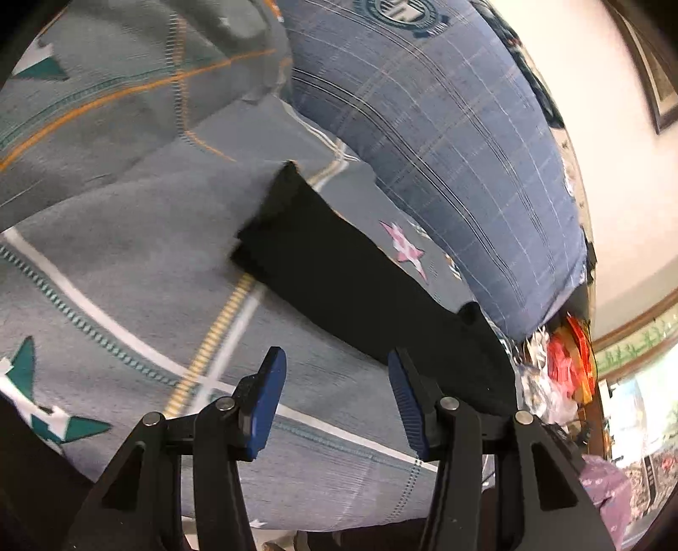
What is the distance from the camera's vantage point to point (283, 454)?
0.131 m

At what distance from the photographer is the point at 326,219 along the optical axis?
8.78 inches

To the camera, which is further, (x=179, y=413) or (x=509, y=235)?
(x=509, y=235)

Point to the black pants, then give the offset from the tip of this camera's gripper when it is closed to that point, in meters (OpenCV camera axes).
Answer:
(339, 271), offset (0.003, -0.044, 0.082)

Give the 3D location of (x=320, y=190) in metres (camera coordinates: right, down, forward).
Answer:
(-0.017, -0.097, 0.262)

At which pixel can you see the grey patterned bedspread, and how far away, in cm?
[127, 263], 10.7 cm

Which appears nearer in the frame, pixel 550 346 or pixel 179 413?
pixel 179 413

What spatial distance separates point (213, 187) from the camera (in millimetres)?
164

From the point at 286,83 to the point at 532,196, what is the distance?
0.576m

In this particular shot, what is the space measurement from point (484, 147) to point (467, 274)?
312 mm

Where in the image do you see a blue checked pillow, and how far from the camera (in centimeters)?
[445,148], 40.2 centimeters

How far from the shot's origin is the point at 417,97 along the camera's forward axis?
0.343 meters

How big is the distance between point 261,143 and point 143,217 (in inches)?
6.10

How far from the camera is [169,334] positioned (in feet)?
0.373

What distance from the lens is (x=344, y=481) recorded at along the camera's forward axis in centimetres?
15.2

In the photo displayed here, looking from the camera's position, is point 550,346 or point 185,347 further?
point 550,346

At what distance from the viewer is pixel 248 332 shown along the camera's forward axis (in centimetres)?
14.8

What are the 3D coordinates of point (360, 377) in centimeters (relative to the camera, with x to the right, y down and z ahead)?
(1.8, 7.2, 19.0)

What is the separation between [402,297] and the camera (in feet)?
0.855

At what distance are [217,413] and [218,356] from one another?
67mm
